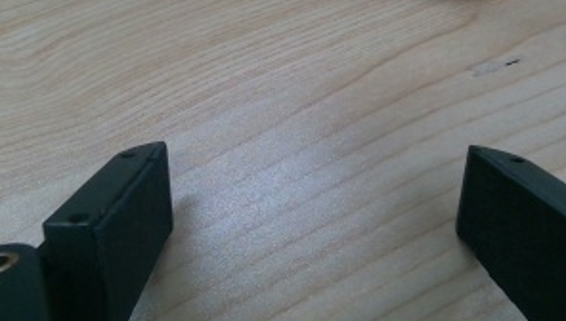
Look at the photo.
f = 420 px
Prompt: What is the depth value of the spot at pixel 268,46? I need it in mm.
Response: 133

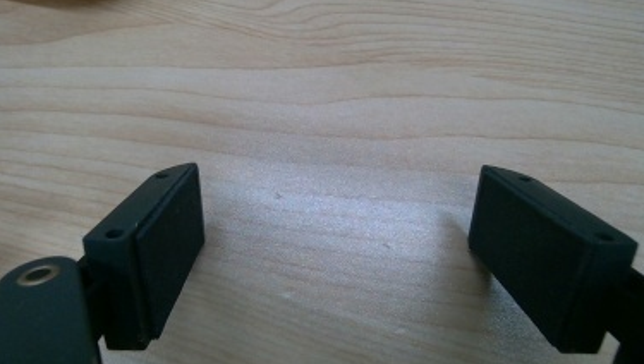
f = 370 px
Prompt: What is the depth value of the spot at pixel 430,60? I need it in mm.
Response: 134

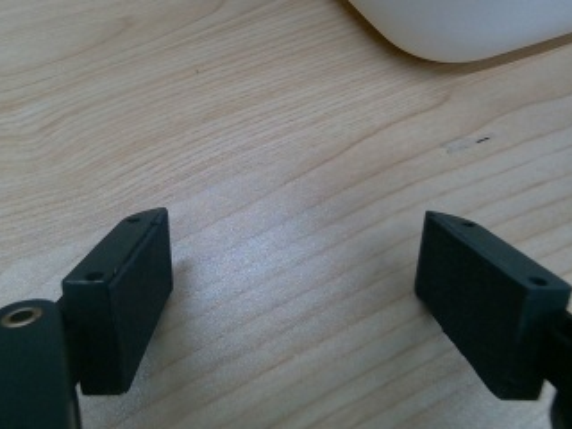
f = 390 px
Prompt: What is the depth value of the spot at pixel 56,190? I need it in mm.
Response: 117

